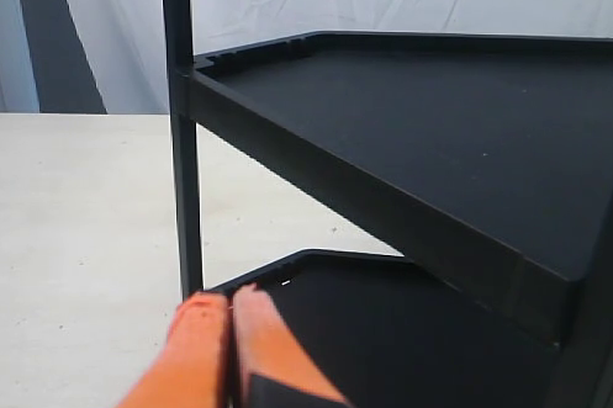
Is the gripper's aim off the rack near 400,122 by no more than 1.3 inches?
no

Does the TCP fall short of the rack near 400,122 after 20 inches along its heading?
no

